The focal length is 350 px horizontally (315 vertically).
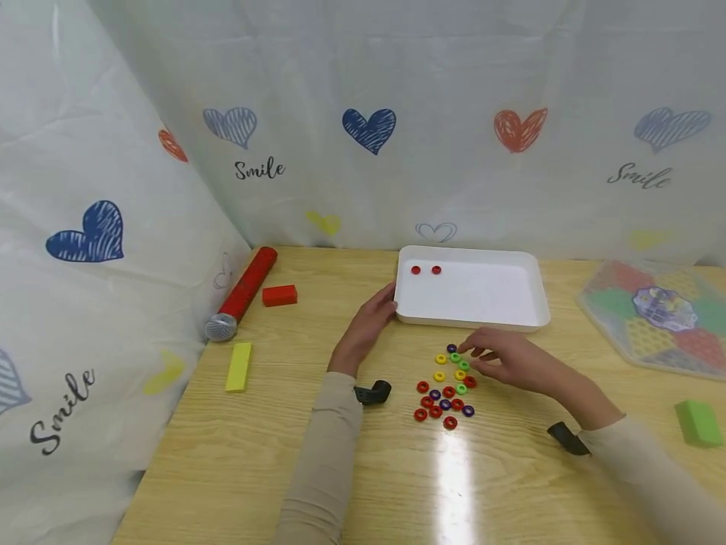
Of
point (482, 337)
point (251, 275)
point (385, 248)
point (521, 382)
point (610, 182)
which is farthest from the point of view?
point (385, 248)

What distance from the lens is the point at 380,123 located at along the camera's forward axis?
0.50 meters

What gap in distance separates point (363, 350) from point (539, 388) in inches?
10.10

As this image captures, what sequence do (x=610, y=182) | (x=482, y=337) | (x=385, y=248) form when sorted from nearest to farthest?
(x=482, y=337) → (x=610, y=182) → (x=385, y=248)

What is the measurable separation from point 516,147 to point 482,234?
0.21 meters

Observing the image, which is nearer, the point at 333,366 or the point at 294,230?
the point at 333,366

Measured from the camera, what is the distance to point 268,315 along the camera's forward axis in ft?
2.20

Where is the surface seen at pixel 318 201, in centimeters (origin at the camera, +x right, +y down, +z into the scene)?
(-8.2, -14.7, 65.9)

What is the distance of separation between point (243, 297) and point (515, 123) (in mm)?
558

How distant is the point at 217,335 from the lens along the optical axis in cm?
61.8

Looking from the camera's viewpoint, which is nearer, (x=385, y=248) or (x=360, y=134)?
(x=360, y=134)

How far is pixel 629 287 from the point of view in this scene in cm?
64.7

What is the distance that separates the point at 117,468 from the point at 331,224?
51.7 cm

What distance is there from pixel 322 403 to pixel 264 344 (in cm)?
19.3

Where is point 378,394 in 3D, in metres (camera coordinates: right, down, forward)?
(0.024, 0.206, 0.534)

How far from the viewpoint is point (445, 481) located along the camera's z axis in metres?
0.47

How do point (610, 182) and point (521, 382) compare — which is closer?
point (521, 382)

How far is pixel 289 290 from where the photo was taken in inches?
26.86

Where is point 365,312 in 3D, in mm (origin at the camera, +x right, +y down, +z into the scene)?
(5, 73, 582)

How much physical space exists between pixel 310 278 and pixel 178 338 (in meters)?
0.27

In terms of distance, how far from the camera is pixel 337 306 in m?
0.68

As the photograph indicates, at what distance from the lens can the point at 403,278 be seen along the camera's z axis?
70.9 centimetres

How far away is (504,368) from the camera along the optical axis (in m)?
0.46
